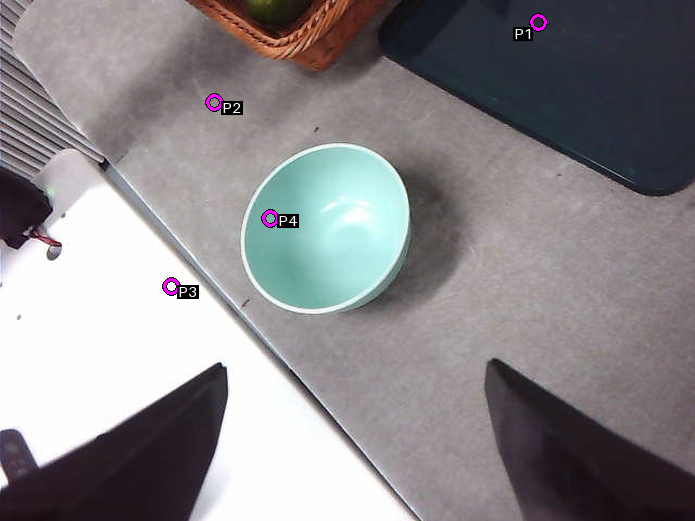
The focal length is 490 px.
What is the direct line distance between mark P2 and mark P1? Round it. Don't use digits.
twenty-nine centimetres
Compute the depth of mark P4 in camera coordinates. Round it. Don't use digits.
thirty-six centimetres
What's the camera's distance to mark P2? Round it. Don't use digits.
forty-seven centimetres
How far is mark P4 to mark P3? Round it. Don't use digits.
twelve centimetres
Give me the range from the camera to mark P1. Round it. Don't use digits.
thirty-seven centimetres
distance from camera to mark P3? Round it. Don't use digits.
forty-two centimetres
